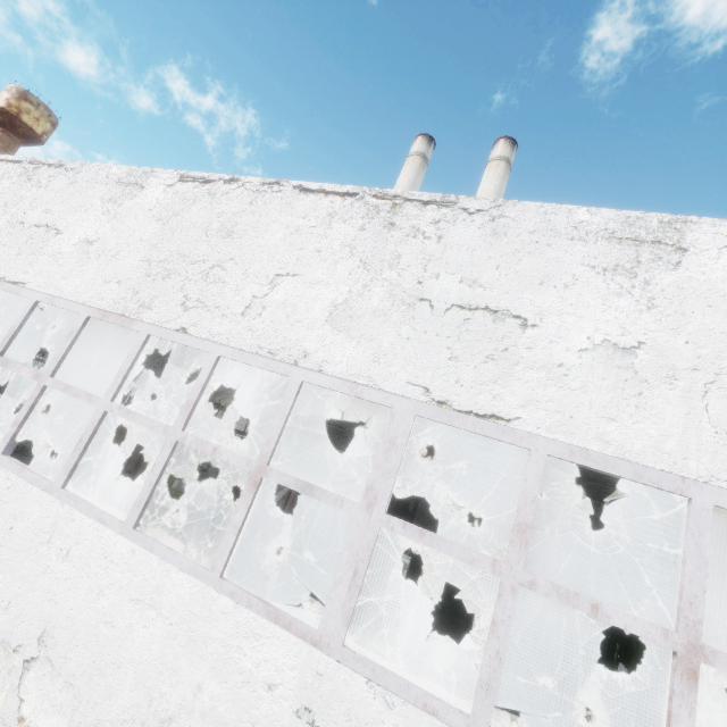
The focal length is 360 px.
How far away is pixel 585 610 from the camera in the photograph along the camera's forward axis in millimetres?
2988

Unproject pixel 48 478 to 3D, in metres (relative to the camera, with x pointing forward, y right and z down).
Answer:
(4.82, -4.18, 1.53)

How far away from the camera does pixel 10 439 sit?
16.9 ft

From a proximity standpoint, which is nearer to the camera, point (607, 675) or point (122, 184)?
point (122, 184)

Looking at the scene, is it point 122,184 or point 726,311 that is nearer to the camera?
point 726,311

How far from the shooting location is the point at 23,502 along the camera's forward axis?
464cm

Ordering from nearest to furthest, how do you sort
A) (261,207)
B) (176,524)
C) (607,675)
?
(261,207)
(607,675)
(176,524)

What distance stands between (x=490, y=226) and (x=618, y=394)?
2397 millimetres

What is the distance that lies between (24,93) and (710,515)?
9428 cm

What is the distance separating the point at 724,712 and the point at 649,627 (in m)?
9.59

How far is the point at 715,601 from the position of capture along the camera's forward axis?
209 ft

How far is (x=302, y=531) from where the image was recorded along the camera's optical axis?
10047 millimetres

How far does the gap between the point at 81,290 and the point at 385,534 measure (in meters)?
9.44

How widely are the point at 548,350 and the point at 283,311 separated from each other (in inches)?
125

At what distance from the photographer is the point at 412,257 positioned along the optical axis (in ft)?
15.1

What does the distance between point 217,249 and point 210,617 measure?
15.4 feet

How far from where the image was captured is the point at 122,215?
6332 millimetres

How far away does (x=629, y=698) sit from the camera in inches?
372

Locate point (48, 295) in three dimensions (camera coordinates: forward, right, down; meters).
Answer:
(6.07, -5.27, -1.13)

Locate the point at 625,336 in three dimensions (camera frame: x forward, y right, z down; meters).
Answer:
(3.65, 2.63, -0.27)

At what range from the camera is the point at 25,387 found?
15.3 metres

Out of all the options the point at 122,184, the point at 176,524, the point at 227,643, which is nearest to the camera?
the point at 227,643

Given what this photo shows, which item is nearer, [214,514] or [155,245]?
[155,245]
